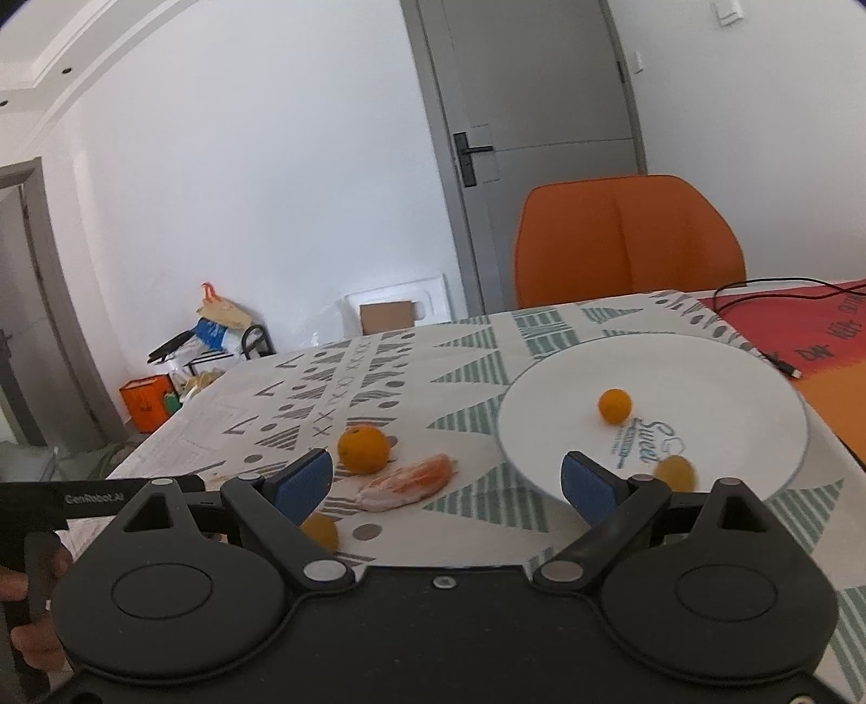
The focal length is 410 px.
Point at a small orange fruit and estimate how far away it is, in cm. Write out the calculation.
Pixel: (362, 448)
Edges: (363, 425), (363, 474)
Span in pixels = 474 − 425 = 49 px
Actual span ≈ 3.5 cm
Distance from the camera = focal length × actual span ÷ span in pixels = 410 × 3.5 ÷ 49 = 29.3 cm
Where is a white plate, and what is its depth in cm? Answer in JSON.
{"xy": [710, 404], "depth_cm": 24.4}
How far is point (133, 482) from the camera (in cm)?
16.4
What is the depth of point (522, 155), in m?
1.478
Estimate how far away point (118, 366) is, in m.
2.001
